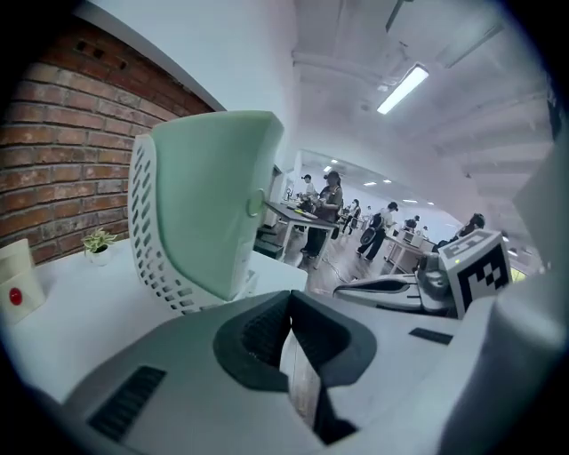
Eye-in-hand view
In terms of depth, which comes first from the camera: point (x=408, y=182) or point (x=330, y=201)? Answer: Point (x=330, y=201).
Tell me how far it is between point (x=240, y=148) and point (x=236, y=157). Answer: 0.009 m.
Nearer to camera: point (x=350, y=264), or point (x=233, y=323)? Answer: Point (x=233, y=323).
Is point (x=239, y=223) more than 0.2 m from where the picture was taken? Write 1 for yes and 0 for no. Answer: 0
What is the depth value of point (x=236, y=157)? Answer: 0.110 m.
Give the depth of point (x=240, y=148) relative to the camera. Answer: 0.108 m.
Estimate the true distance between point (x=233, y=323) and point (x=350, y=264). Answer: 2.903 m.
